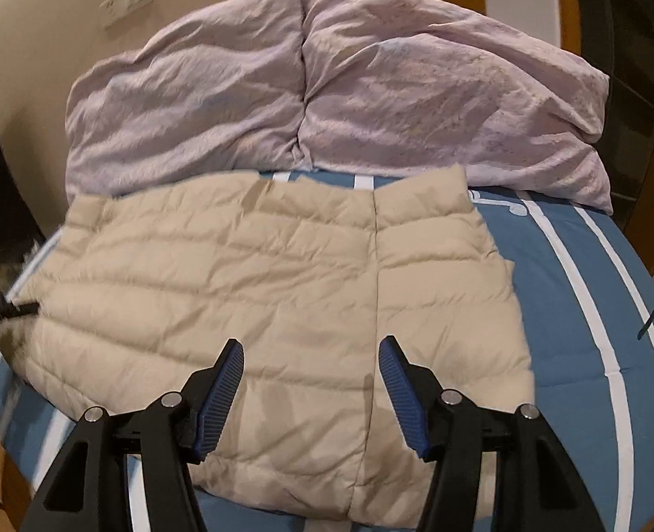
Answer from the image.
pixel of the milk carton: not in view
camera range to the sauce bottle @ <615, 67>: can't see any sauce bottle
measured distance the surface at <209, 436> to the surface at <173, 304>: 5 in
